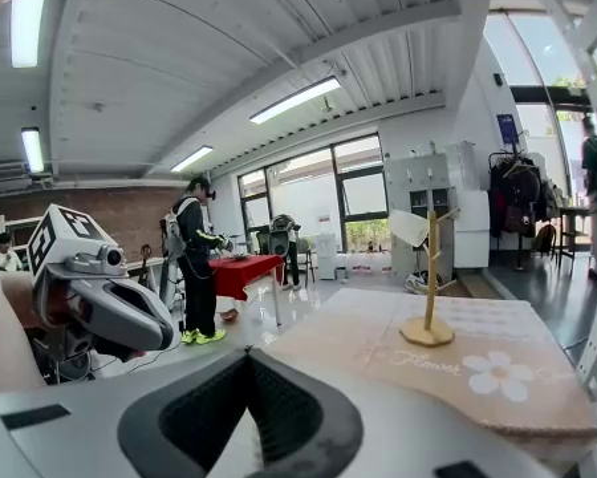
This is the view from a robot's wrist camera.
[request] which is nearer, the point at x=356, y=229 or the point at x=218, y=282
[reply] point at x=218, y=282
[request] Work out whether the point at x=247, y=260 or the person near x=191, y=263 is the more distant one.
[reply] point at x=247, y=260
[request] Answer this for the image: the point at x=147, y=227 closer to the camera than the point at x=230, y=227? (yes/no)
[reply] yes
[request] Given 90 centimetres, is the point at x=396, y=376 nearer the camera than that? (yes/no)
[reply] yes
[request] Please compute the straight-line distance between the point at x=147, y=227 and the person near x=191, y=263. Measure in centimetres. Leave out the unit.
[reply] 337
[request] How far from the camera would you say the point at x=331, y=149 is (centimetres)? Leave out the unit.
[reply] 404
[request] What's the as-the-crow-flies distance from the point at x=356, y=229 to the point at x=331, y=149 (centimetres)? Leave out the unit.
[reply] 168
